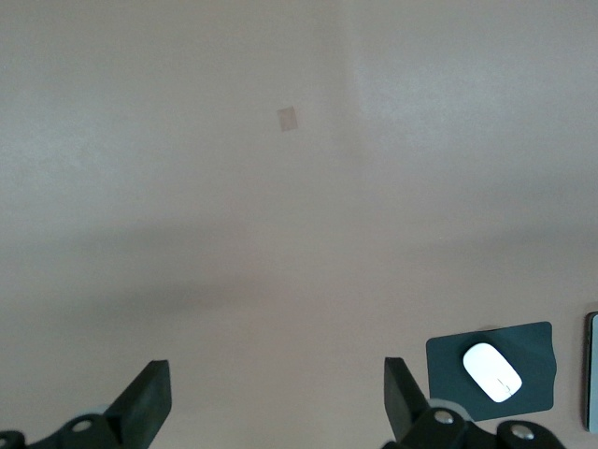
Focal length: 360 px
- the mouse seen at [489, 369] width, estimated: 2.3 inches
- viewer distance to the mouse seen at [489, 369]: 22.0 inches
